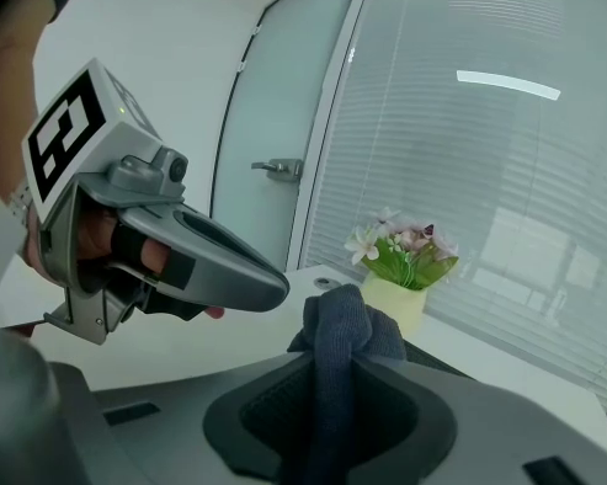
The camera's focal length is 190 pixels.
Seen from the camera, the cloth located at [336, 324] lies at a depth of 9 cm.
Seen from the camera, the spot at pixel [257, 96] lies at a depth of 83 cm.
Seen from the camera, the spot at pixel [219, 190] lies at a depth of 116 cm.
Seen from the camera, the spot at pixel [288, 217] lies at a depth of 67 cm.
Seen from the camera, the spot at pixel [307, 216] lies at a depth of 59 cm.
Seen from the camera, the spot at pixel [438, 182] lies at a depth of 33 cm.
